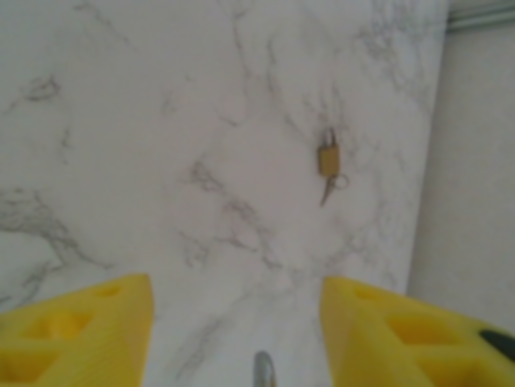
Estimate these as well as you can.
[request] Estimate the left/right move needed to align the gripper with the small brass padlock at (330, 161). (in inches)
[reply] Right by 3 inches
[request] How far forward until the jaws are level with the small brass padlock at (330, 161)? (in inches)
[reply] 8 inches
